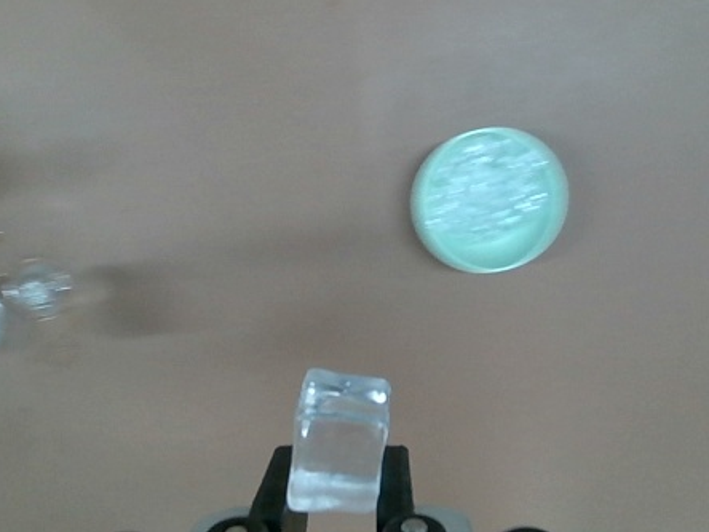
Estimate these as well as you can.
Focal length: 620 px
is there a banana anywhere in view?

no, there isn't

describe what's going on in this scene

a black gripper at the bottom is holding a clear, block-shaped piece that looks like ice or plastic. a round mint green dish-like item sits on a plain brownish-grey surface toward the upper right. something clear and shiny is partly visible at the left edge.

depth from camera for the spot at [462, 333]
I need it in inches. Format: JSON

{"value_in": 25.6}

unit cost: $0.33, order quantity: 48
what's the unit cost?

$0.33

